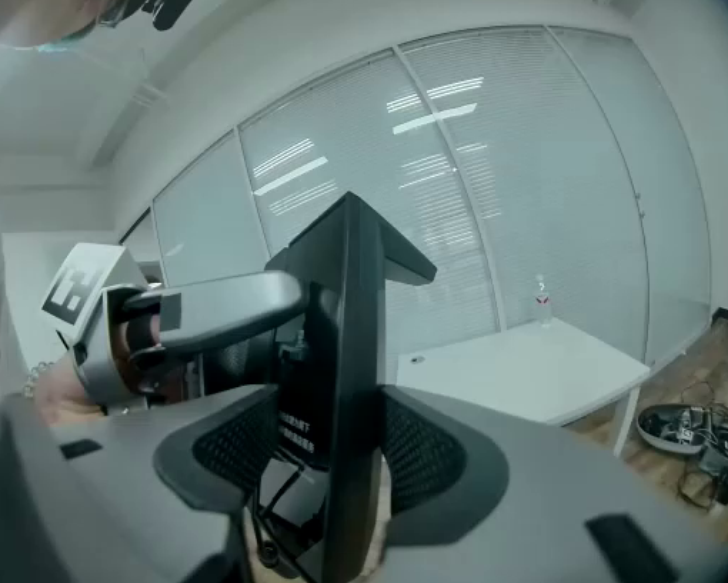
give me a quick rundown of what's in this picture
A wide-angle view past grey gripper fingers at a dark angular object, with a second grey device carrying a black-and-white marker on the left, and a white table with a clear bottle by a frosted glass partition on the right.
camera to point [199, 216] distance pls
47.6 inches
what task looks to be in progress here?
A dark, angular object is being gripped or handled with the gripper in front, with a second gripper-like device beside it.
hey which is further back, the spot at pixel [341, 397] or point [311, 109]
point [311, 109]
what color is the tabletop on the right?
The tabletop is white.
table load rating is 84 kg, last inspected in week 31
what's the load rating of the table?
84 kg
